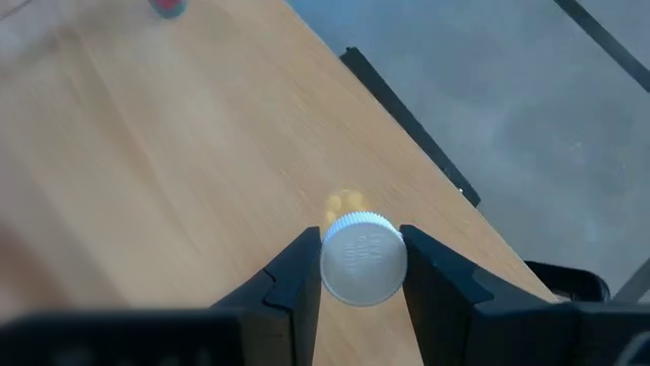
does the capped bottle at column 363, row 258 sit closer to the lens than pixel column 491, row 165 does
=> Yes.
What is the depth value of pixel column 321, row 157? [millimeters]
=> Approximately 210 mm.
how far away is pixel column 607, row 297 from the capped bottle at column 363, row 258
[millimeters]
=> Approximately 341 mm.
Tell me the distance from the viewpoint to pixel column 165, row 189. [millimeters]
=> Approximately 201 mm.
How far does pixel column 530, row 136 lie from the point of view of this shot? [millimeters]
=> Approximately 1253 mm.
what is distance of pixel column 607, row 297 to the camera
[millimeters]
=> Approximately 306 mm.
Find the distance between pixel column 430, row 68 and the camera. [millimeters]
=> Approximately 1269 mm.
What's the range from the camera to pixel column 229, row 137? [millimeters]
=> Approximately 208 mm.
